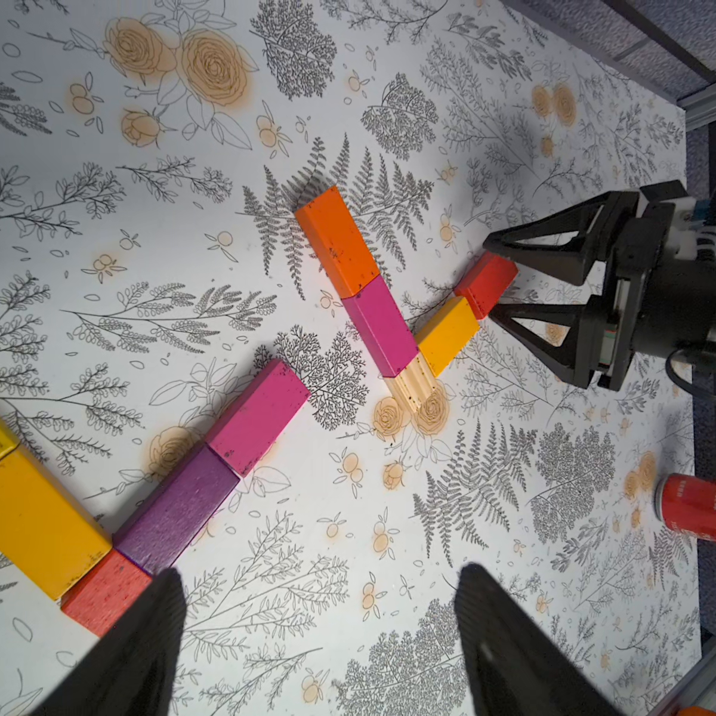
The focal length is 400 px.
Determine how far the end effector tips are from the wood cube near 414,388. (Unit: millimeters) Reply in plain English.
The distance from the fingertips to the wood cube near 414,388 is 203 mm.
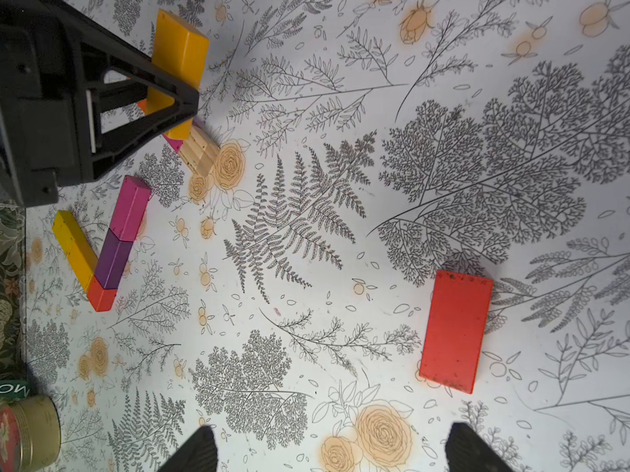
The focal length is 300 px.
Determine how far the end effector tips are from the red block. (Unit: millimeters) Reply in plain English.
The distance from the fingertips to the red block is 103 mm.
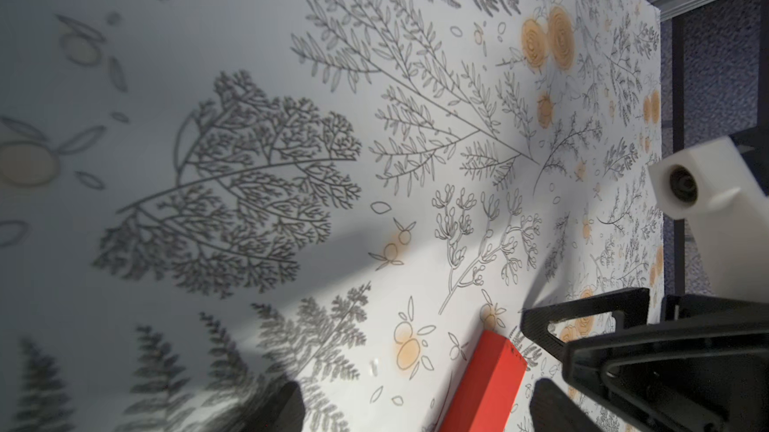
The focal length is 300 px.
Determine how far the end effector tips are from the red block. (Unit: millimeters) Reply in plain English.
The distance from the fingertips to the red block is 63 mm.
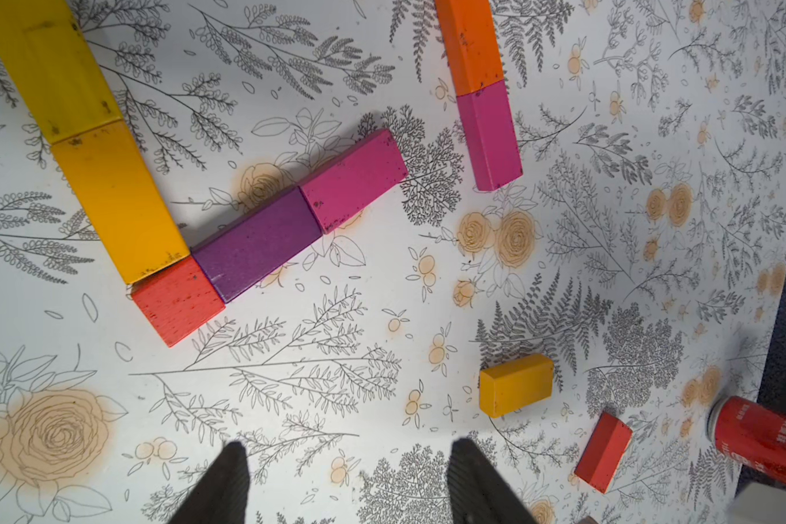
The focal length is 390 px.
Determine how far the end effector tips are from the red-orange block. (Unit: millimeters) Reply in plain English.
The distance from the fingertips to the red-orange block is 116 mm.
